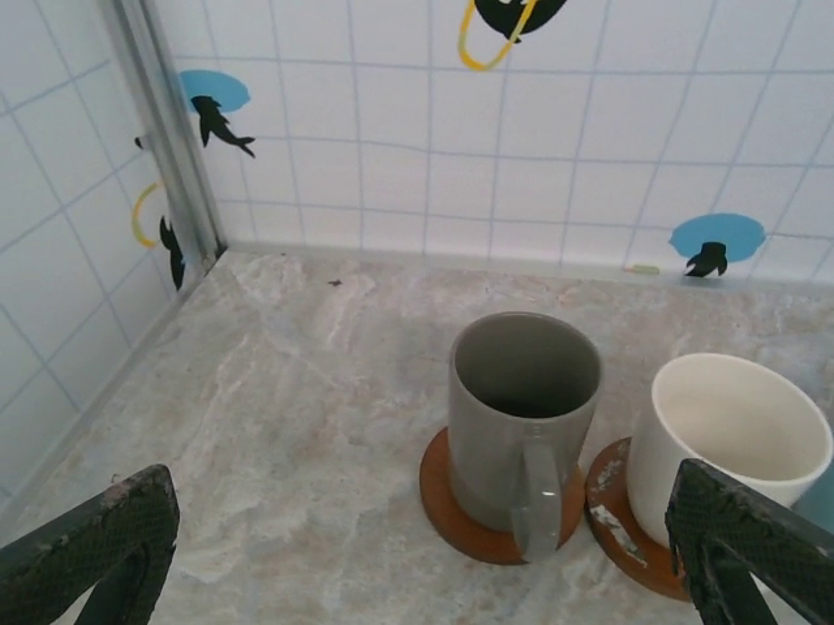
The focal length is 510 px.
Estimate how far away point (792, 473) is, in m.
0.253
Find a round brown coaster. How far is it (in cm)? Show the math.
Pixel: (641, 559)
Edges: (599, 454), (649, 589)
Size in the image = √((649 − 599)² + (589 − 454)²) = 144 px
Actual size ≈ 8.6 cm
Depth = focal length × actual size / size in the image = 510 × 8.6 / 144 = 30.5 cm
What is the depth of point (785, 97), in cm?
43.4
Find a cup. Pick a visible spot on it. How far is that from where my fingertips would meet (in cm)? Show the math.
Where the fingertips would meet: at (422, 490), depth ≈ 9.6 cm
Cup: at (525, 371), depth ≈ 31.6 cm
Forward = object depth − fingertip depth = 31.6 − 9.6 = 22.0 cm
Right of the fingertips ≈ 6.7 cm
Down from the fingertips ≈ 0.2 cm
Straight-line distance = √(forward² + right² + down²) = √(22.0² + 6.7² + 0.2²) = 23.0 cm
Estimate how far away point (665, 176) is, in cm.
49.5
